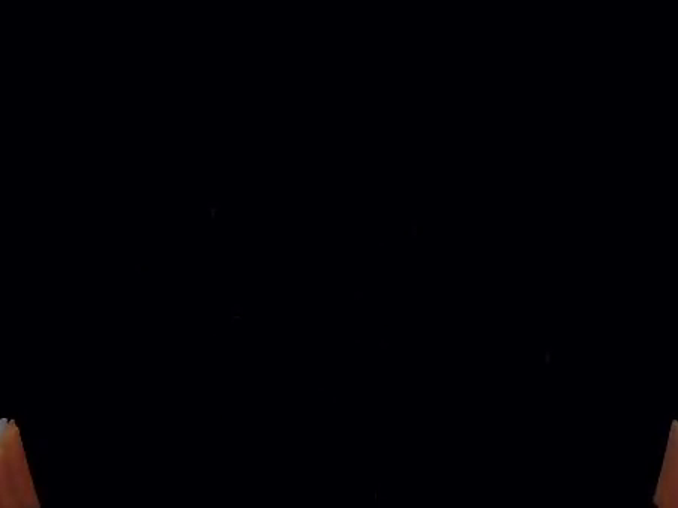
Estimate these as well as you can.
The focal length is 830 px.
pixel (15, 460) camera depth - 11.7 centimeters
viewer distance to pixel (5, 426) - 11.8 centimeters
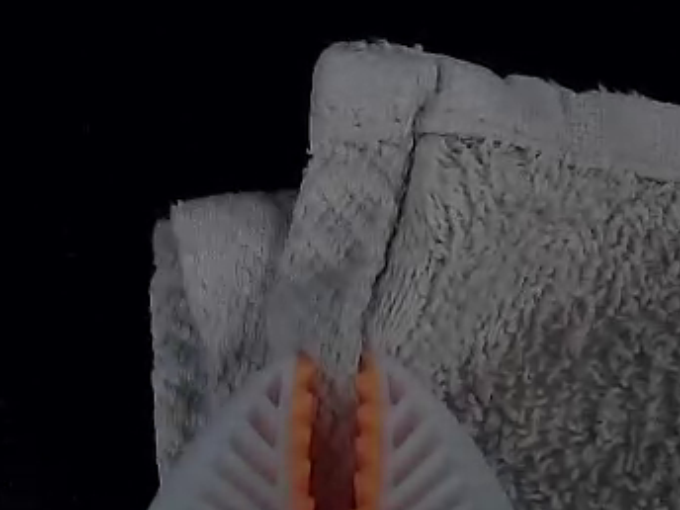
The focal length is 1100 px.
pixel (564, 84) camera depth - 16.4 centimeters
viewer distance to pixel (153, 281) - 15.6 centimeters
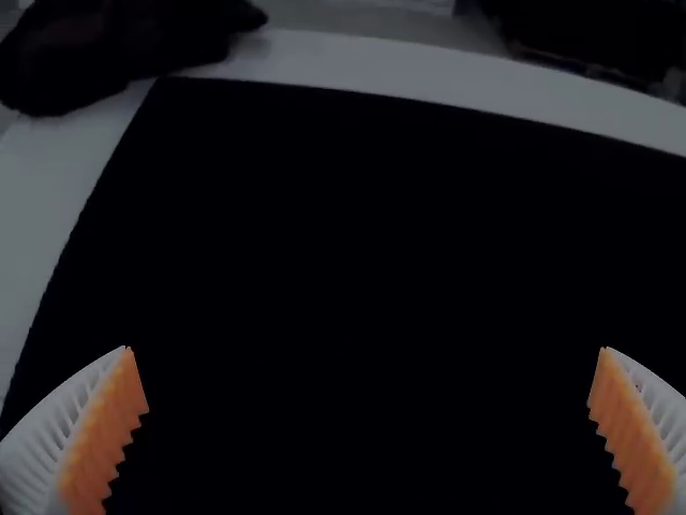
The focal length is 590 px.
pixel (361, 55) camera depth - 94.4 centimeters
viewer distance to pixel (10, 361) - 41.4 centimeters
